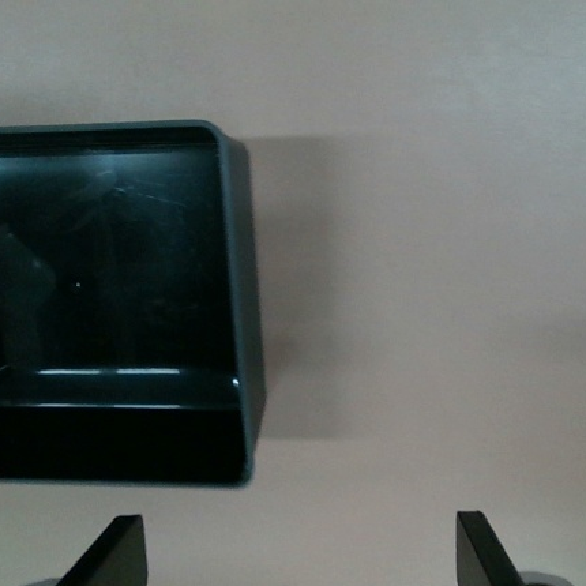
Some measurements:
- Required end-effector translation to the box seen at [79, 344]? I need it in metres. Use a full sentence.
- The end effector reaches the box seen at [79, 344] with its fingertips after moving 0.199 m to the left, 0.016 m up and 0.277 m forward.
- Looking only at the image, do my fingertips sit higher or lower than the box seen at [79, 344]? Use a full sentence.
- The fingertips are lower in the image.
